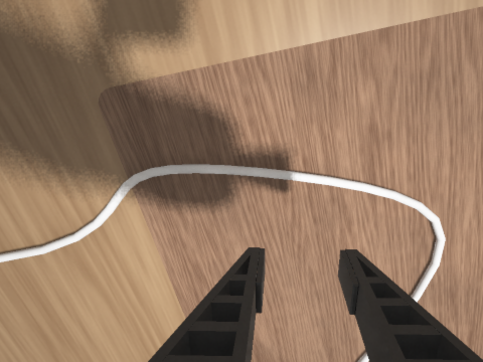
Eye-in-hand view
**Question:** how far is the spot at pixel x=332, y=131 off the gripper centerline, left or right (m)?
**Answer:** I'd say 0.022 m right.

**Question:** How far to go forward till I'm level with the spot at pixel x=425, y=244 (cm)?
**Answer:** Something like 7.3 cm.

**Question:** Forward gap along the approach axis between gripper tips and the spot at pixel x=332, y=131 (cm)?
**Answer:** The spot at pixel x=332, y=131: 6.9 cm.

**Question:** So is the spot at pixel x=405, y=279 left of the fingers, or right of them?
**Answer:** The answer is right.

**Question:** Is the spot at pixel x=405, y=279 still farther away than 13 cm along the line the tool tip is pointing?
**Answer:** No

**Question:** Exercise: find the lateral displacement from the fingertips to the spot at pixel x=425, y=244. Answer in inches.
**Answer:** 3.5 in right or so.

